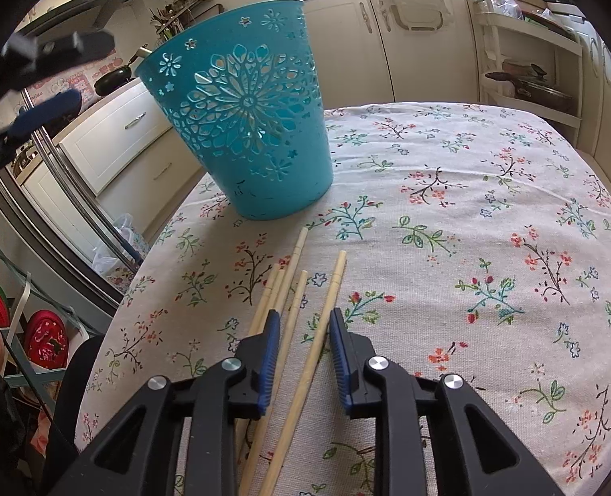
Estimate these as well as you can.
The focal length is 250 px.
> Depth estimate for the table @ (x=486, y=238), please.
12.8 centimeters
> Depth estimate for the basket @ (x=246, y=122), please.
13.4 centimeters
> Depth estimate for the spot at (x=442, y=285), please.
12.1 centimeters
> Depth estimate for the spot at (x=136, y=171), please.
97.1 centimeters
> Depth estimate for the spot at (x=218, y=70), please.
10.4 centimeters
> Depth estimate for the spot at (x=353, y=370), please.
7.4 centimeters
